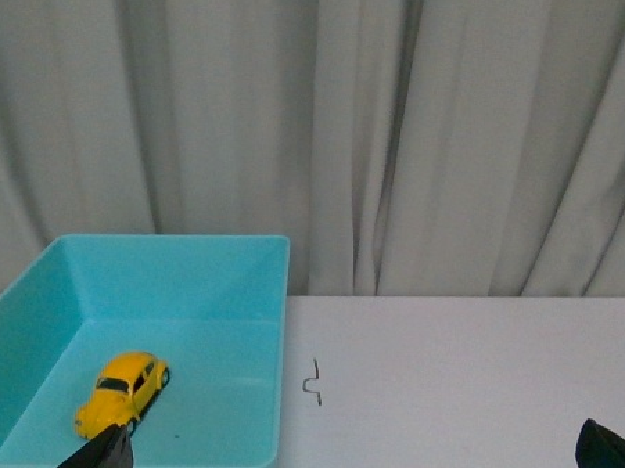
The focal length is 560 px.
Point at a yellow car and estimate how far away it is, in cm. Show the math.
Pixel: (135, 377)
Edge pixels: (98, 381), (142, 412)
Size in the image = √((142 − 98)² + (412 − 381)²) = 54 px
Actual size ≈ 4.4 cm
Depth = focal length × actual size / size in the image = 560 × 4.4 / 54 = 45.6 cm
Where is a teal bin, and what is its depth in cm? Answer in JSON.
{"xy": [190, 446], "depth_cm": 44.8}
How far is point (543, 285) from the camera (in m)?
0.608
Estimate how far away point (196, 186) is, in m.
0.530
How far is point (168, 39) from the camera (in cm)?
46.1
